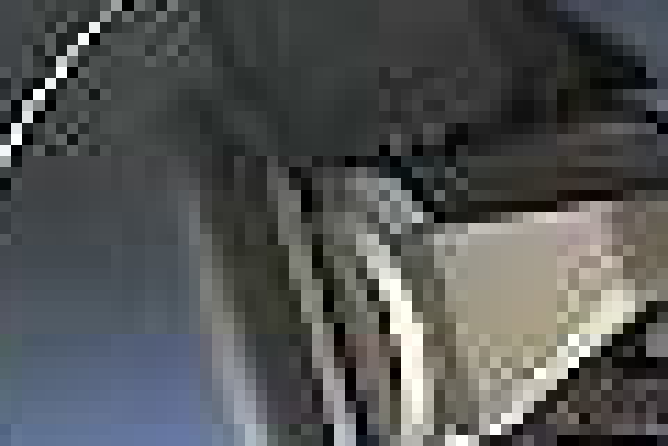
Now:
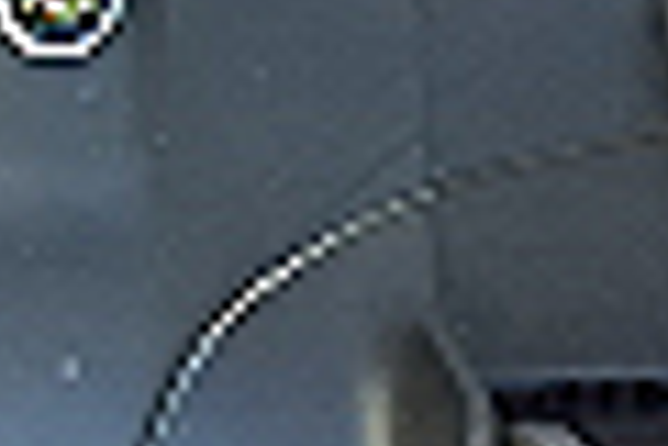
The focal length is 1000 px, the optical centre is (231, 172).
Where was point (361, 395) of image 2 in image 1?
[168, 191]
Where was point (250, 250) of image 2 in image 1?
[21, 76]
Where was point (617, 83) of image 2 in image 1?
out of view
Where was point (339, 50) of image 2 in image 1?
out of view
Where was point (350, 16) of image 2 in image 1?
out of view
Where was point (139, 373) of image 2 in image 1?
out of view
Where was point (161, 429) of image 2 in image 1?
out of view
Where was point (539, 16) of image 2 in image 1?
out of view
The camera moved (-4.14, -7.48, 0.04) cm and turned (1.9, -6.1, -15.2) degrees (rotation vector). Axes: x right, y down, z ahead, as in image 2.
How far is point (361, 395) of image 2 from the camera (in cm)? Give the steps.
Same point in image 1: (168, 191)
Lens distortion: small
Without the rotation = (168, 191) rotated by (-1.9, 6.1, 15.2) degrees = (266, 221)
Disparity in y = 221 − 395 = -174 px
Pixels from centre = 221 − 172 = 49 px
Depth = (focal length × move down − pixels from centre × move ahead) ÷ disparity = (1000 × (-7.48) − 49 × 0.04) ÷ (-174) = (-7480 − 1.96) ÷ (-174) = -7481.96 ÷ (-174) = 43.0 cm
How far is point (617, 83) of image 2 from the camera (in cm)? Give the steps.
Same point in image 1: out of view, so can't triangulate
Depth by eye ≈ 54.6 cm
